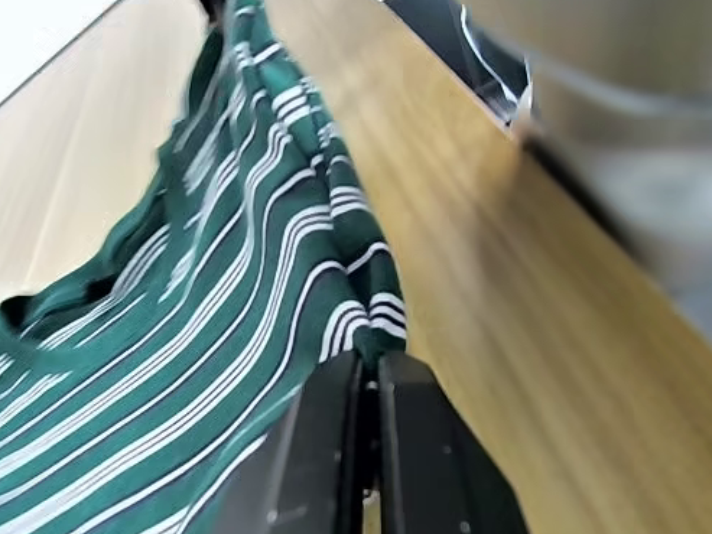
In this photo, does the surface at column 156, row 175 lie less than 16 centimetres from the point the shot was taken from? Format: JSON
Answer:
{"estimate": false}
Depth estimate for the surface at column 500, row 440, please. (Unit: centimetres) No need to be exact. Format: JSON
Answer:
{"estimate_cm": 12}
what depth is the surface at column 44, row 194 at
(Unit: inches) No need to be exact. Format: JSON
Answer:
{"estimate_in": 16}
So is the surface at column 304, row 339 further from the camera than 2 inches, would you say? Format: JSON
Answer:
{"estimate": true}
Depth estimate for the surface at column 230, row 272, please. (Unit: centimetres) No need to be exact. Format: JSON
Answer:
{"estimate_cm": 20}
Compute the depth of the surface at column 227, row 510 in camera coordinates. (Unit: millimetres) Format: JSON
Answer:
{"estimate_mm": 58}
